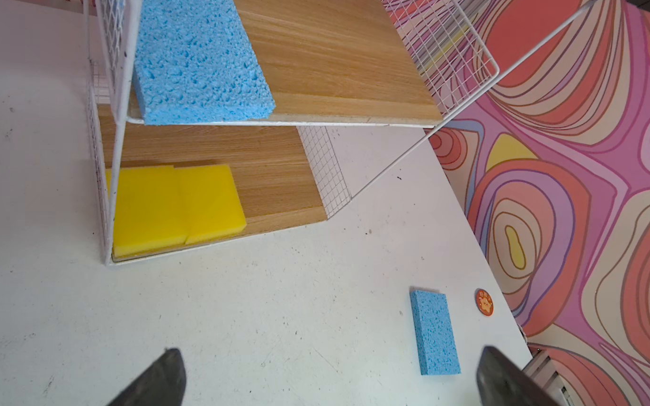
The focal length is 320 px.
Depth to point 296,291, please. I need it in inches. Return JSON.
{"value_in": 17.9}
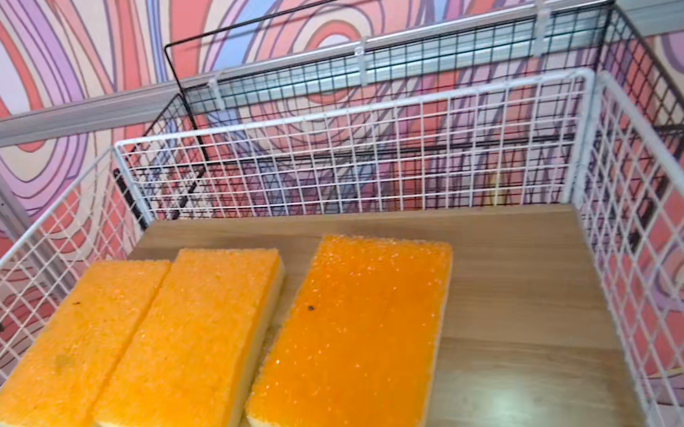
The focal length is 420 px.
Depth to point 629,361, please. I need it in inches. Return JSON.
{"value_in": 7.8}
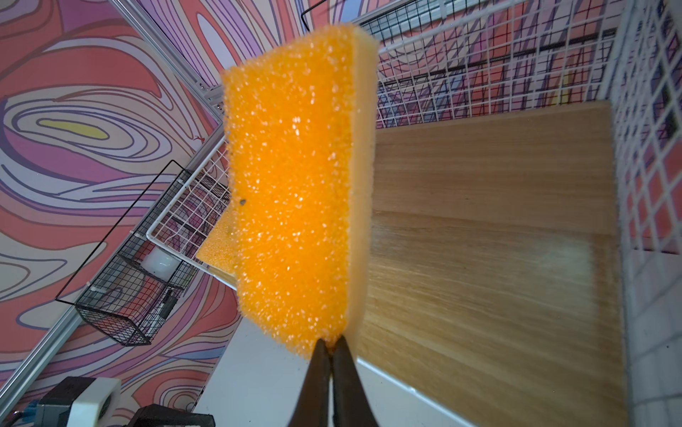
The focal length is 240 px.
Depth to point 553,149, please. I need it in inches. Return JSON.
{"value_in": 5.9}
